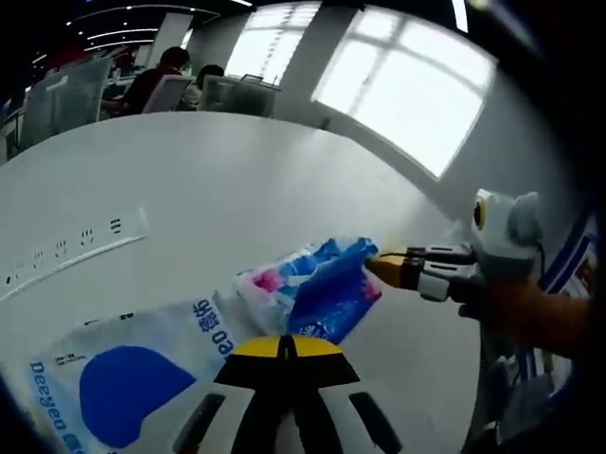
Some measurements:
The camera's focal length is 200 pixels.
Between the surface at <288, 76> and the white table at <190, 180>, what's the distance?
I'd say 3147 millimetres.
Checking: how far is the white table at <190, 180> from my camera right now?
About 281 millimetres from the camera.
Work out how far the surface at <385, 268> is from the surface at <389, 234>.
Straight line: 262 millimetres.
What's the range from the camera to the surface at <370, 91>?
Around 1778 millimetres.
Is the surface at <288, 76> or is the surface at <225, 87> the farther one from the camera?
That would be the surface at <288, 76>.
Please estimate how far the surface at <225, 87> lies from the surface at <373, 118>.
Somewhere around 1719 millimetres.
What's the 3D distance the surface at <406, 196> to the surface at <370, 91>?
It comes to 1907 millimetres.
